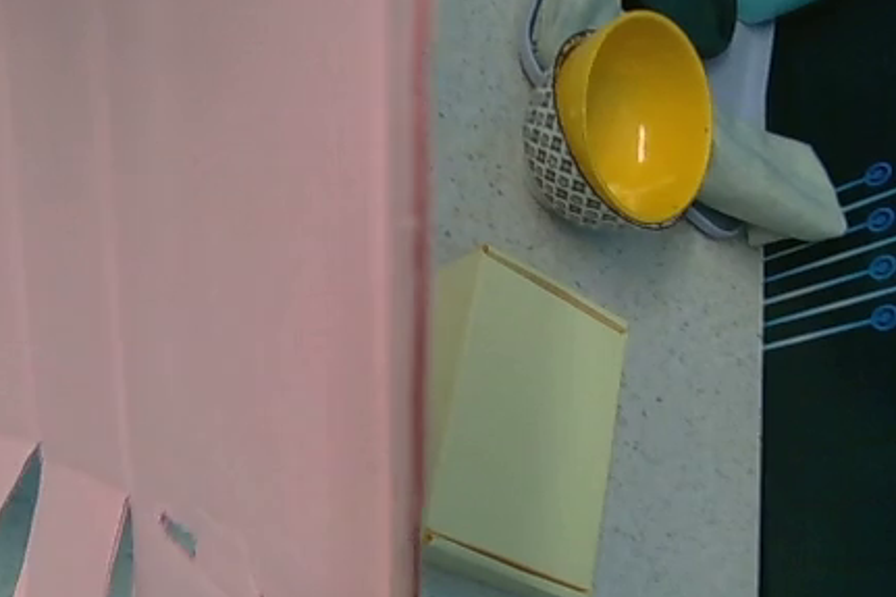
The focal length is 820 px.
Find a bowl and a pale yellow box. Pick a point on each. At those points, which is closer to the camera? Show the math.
Bowl: pixel (630, 82), depth ≈ 46.2 cm
Pale yellow box: pixel (524, 352), depth ≈ 40.1 cm
Comparison: 40.1 < 46.2
Closer to the camera: pale yellow box
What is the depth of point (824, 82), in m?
0.622
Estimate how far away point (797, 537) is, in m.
0.521
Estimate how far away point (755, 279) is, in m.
0.600
